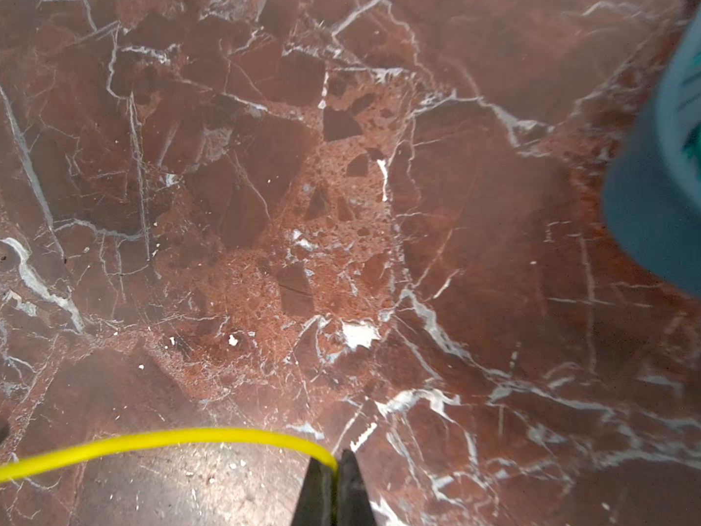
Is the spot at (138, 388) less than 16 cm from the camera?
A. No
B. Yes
A. No
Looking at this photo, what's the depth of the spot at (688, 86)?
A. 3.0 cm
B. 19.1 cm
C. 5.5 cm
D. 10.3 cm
B. 19.1 cm
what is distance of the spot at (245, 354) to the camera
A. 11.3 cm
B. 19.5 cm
B. 19.5 cm
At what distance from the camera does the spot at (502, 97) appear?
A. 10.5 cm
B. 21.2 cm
B. 21.2 cm
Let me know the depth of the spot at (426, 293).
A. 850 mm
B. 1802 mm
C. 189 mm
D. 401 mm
C. 189 mm
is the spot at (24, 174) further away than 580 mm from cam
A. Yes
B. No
B. No
